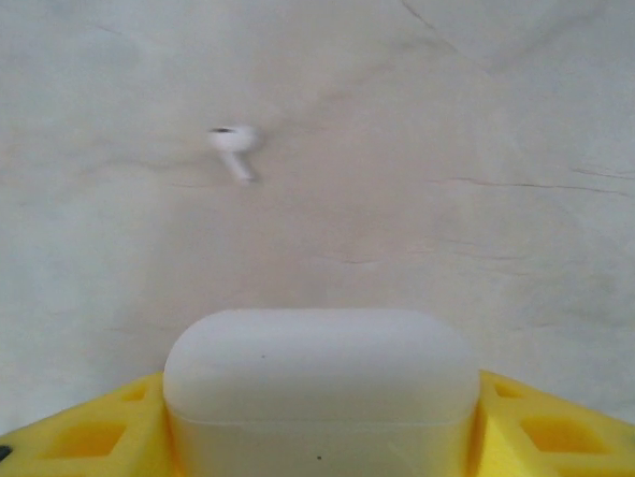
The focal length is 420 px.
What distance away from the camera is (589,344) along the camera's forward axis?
0.552 feet

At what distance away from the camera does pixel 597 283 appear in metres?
0.164

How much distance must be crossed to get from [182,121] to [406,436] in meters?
0.224

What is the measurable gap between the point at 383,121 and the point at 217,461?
0.527ft

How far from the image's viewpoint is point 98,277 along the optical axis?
0.997ft

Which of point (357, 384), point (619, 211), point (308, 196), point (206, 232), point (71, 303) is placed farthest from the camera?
point (71, 303)

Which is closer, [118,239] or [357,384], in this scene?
[357,384]

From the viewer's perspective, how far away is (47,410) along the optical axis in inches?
14.32

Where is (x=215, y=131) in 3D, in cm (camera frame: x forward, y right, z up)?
(22.3, -5.4, 5.7)

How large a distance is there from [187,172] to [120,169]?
5.9 centimetres

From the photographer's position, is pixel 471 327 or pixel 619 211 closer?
pixel 619 211

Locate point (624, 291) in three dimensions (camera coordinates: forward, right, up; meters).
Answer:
(0.160, 0.117, -0.020)

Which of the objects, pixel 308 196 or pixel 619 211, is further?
pixel 308 196

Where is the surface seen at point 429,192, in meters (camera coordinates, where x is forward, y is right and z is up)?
(0.188, 0.050, 0.020)

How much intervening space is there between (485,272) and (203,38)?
0.191 m

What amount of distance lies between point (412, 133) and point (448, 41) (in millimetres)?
40

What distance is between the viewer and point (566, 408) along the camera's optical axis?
7.1 centimetres

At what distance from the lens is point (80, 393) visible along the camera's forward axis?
336mm

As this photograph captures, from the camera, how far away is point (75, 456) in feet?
0.211

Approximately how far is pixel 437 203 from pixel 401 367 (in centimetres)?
12.8

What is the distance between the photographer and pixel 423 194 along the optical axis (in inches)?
7.47

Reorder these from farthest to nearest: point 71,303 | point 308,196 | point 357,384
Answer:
point 71,303 > point 308,196 > point 357,384

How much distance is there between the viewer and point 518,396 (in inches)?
3.03
